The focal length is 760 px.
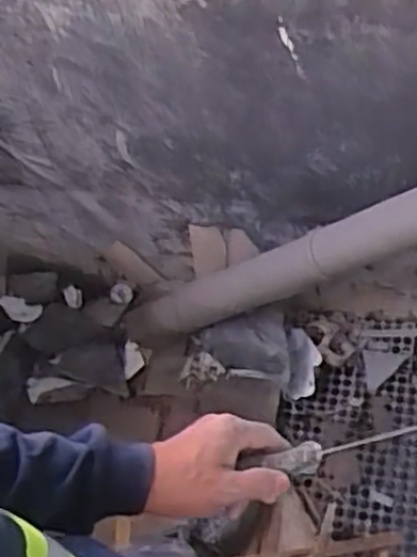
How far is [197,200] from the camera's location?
5.119 ft

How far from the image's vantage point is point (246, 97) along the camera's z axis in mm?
1299

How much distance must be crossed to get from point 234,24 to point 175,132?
11.59 inches

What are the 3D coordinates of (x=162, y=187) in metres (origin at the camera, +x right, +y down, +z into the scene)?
(-0.092, -0.186, 1.546)

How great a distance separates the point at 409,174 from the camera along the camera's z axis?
4.444 ft

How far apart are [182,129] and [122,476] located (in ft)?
3.007

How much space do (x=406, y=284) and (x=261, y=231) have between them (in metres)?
0.349

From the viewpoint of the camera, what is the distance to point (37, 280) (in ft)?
6.054

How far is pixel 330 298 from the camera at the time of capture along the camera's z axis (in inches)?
70.44

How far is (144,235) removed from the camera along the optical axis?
1.703 metres

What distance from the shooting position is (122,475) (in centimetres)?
58.1

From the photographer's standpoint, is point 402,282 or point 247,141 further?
point 402,282

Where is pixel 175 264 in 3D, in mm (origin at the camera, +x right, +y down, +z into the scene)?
(-75, -34, 1765)

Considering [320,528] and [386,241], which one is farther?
[320,528]

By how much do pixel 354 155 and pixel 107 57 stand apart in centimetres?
46.6

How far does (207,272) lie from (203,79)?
0.556 meters

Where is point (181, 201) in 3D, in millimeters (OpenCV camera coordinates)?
(-54, -161, 1572)

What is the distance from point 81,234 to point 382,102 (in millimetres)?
784

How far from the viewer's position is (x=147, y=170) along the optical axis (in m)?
1.511

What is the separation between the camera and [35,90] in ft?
4.445

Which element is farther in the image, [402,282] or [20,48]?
[402,282]

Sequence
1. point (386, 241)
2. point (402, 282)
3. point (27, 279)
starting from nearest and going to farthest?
point (386, 241) → point (402, 282) → point (27, 279)

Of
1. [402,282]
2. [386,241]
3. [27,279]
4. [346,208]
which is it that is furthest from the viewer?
[27,279]
